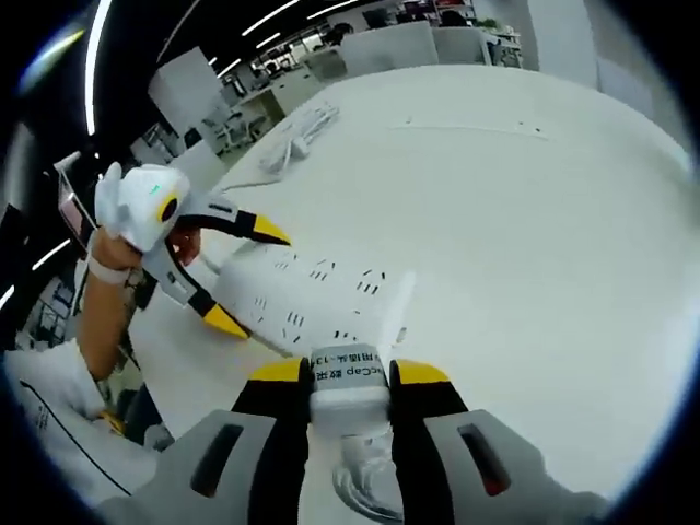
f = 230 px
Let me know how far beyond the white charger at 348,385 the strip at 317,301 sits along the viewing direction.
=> Approx. 87mm
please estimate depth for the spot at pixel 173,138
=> Approx. 3124mm
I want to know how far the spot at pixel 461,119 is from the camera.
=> Approx. 291mm
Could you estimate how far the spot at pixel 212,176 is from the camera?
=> Approx. 1694mm
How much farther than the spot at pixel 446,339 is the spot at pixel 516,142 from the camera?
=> Approx. 77mm
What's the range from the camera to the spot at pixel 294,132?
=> Approx. 377mm
